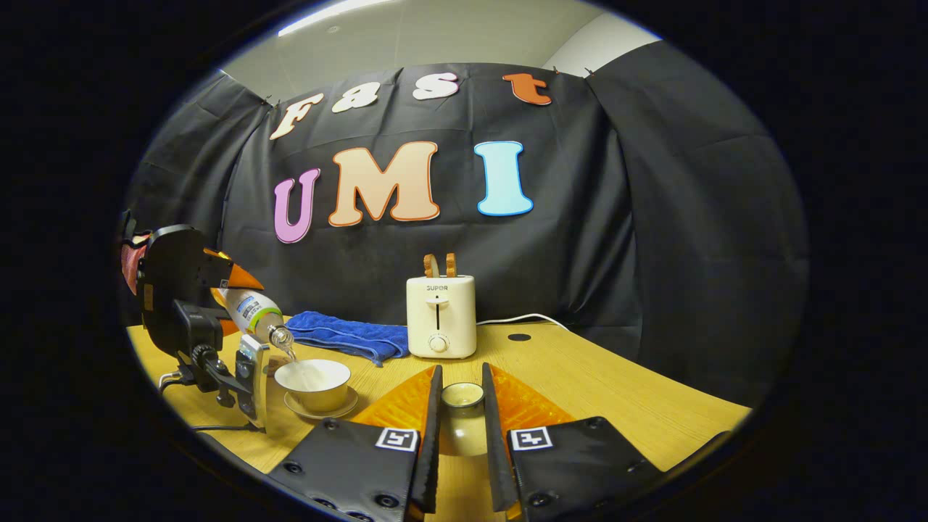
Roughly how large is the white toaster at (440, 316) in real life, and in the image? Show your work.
Physical span ≈ 13.2 cm
Edges: (406, 317), (475, 316)
Span in pixels = √((475 - 406)² + (317 - 316)²) = 69 px
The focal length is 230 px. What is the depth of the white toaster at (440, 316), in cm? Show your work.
Depth = focal length · physical span / span in pixels = 230 · 13.2 / 69 = 44.0 cm
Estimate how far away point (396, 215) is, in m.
0.789
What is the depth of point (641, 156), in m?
0.536
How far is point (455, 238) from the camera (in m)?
0.796
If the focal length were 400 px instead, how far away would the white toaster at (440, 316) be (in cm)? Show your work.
Depth = focal length · physical span / span in pixels = 400 · 13.2 / 69 = 76.5 cm
